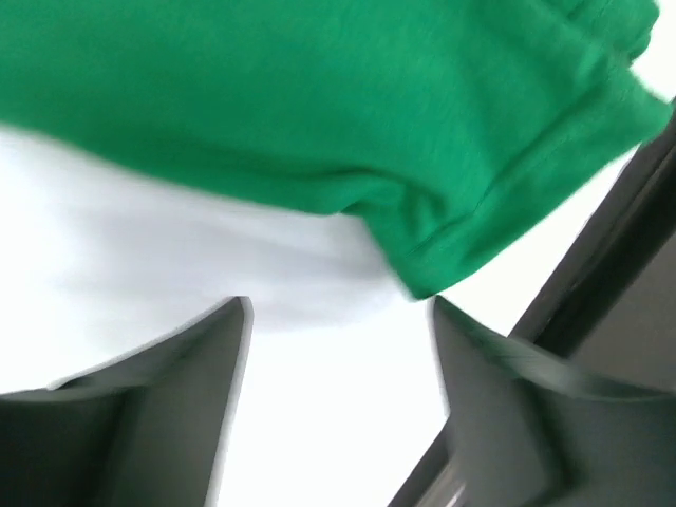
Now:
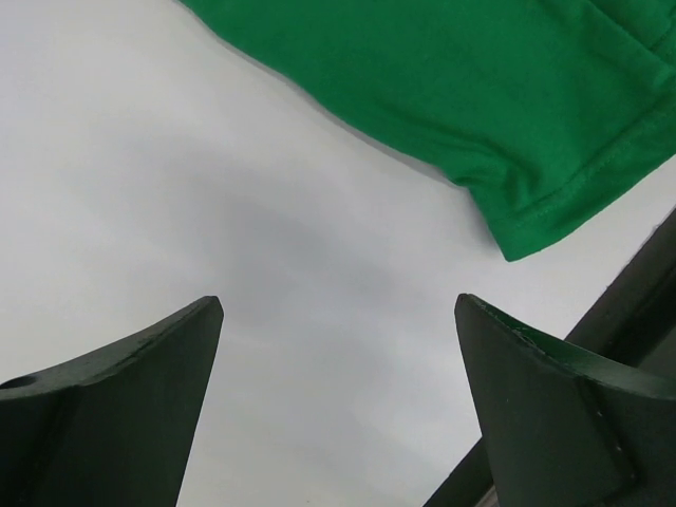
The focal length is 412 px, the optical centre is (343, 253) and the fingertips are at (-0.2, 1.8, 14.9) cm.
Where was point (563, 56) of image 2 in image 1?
[449, 36]
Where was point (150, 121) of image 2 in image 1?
out of view
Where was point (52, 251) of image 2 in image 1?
out of view
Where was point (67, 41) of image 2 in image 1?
out of view
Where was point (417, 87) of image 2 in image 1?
[249, 115]
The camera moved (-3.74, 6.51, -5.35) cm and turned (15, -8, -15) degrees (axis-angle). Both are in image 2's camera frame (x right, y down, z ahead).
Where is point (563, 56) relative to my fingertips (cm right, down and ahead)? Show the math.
Match in image 1: (449, 36)
Lens distortion: small
With the camera's turn undone = (449, 36) rotated by (-15, 8, 15) degrees = (538, 191)
Parallax in y = 191 - 56 = 135 px
Pixels from centre = 191 - 253 = -62 px
Depth = (focal length * move down - pixels from centre * move ahead) / parallax = (412 * 6.51 - (-62) * (-5.35)) / 135 = (2682.12 - 331.7) / 135 = 2350.42 / 135 = 17.4 cm
Right of the camera = (x - centre x) * depth / focal length = (563 - 343) * 17.4 / 412 = 9.3 cm
Down from the camera = (y - centre y) * depth / focal length = (56 - 253) * 17.4 / 412 = -8.3 cm
Offset = (right, down, depth) - fingertips = (9.3, -8.3, 17.4) - (-0.2, 1.8, 14.9) = (9.5, -10.1, 2.5) cm
Would closing now pinch that exact spot? no
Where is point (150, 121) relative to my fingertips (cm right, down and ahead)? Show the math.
Match in image 1: out of view, so can't triangulate
Estimated depth ≈ 21.7 cm
Right of the camera = (x - centre x) * depth / focal length = (150 - 343) * 21.7 / 412 = -10.2 cm
Down from the camera = (y - centre y) * depth / focal length = (121 - 253) * 21.7 / 412 = -7.0 cm
Offset = (right, down, depth) - fingertips = (-10.2, -7.0, 21.7) - (-0.2, 1.8, 14.9) = (-10.0, -8.8, 6.8) cm
Would closing now pinch that exact spot? no
